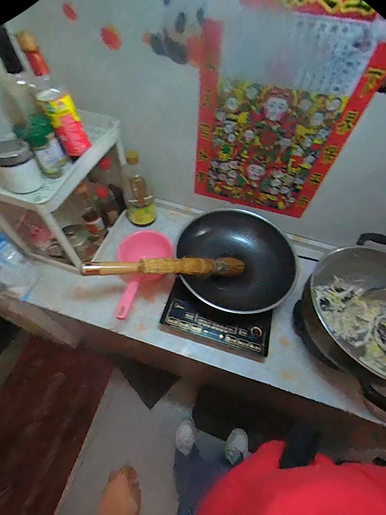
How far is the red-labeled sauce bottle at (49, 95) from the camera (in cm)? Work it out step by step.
Edges: (17, 32), (84, 153)
Real size ≈ 28.5 cm
Apparent size = √((84 - 17)² + (153 - 32)²) = 138 px
Focal length ≈ 230 px
Distance from the camera = focal length × real size / apparent size = 230 × 28.5 / 138 = 47.5 cm
